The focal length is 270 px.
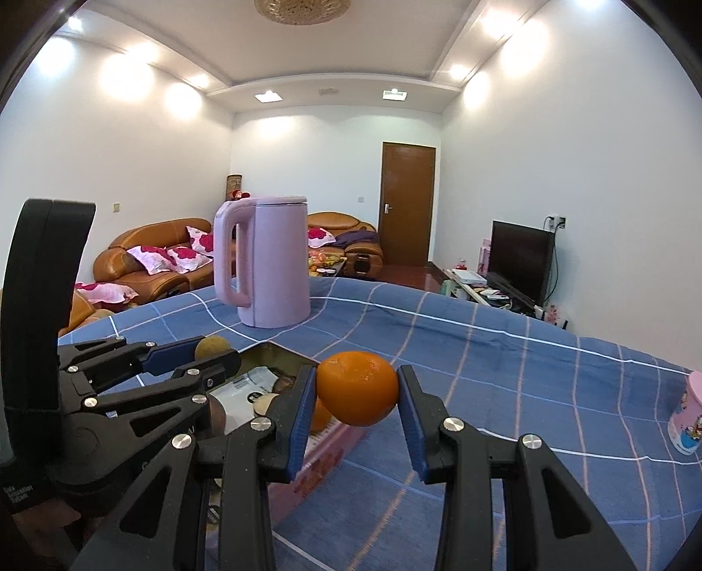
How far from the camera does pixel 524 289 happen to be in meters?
1.46

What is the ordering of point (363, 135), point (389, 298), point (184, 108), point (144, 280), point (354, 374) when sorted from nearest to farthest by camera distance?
point (354, 374)
point (389, 298)
point (144, 280)
point (184, 108)
point (363, 135)

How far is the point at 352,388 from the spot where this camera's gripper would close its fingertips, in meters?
0.03

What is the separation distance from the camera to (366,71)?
8.409 feet

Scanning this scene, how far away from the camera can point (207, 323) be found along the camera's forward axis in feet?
1.38

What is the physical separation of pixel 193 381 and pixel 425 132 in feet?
15.42

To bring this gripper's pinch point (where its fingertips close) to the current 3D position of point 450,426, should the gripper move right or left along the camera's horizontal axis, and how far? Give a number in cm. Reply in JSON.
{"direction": "right", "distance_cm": 2.8}

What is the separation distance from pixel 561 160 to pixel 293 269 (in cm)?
174.6

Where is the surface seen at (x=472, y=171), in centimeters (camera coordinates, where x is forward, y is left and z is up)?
(259.6, -134.6, 149.1)

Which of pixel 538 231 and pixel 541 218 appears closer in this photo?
pixel 538 231

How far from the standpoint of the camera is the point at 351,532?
135 mm

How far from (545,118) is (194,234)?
3508mm

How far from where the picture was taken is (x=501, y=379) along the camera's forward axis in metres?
0.31

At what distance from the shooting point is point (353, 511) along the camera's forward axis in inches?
6.00

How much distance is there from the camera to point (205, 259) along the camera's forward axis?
2408mm

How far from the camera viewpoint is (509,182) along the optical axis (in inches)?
71.91

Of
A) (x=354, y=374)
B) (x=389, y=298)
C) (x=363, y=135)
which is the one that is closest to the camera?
(x=354, y=374)

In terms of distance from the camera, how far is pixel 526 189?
1.59m

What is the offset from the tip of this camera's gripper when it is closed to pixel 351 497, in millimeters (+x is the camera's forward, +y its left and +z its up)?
(36, 3, -111)

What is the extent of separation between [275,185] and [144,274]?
285.4 cm

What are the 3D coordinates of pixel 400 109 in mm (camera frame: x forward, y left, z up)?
(3550, -759, 3152)

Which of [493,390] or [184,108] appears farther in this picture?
[184,108]

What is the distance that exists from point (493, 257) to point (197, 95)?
4.21 metres

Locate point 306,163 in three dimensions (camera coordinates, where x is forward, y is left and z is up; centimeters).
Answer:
(386.7, 75.3, 221.5)

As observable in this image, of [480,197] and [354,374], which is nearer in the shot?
[354,374]

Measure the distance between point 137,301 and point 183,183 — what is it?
2.23 meters

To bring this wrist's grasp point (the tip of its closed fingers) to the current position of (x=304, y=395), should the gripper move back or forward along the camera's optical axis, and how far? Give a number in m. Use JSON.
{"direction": "back", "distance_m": 0.035}
